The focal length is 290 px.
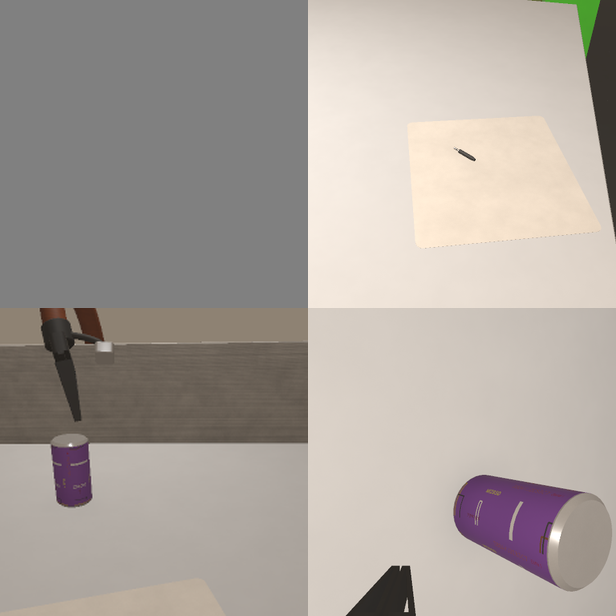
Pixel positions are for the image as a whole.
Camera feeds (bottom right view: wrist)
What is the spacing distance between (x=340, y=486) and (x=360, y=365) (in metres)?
0.092

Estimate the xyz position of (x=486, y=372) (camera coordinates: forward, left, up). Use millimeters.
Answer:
(283, -24, 88)

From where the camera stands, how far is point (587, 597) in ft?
1.317

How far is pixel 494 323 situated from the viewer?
0.932 feet

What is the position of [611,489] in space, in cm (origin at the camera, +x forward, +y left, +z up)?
(41.4, -21.7, -4.1)

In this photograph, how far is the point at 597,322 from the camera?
0.371 meters

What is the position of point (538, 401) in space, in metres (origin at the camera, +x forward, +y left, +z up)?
(0.323, -0.086, 0.068)

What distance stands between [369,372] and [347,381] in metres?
0.018

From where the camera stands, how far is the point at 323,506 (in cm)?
21.5

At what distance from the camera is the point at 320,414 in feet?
0.688

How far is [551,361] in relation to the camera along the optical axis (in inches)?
13.01

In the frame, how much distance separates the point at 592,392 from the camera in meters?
0.375

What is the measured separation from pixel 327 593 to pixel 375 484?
0.088 meters

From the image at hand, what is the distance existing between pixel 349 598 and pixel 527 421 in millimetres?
237

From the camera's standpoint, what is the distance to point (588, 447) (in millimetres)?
379

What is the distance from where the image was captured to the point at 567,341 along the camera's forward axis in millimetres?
342
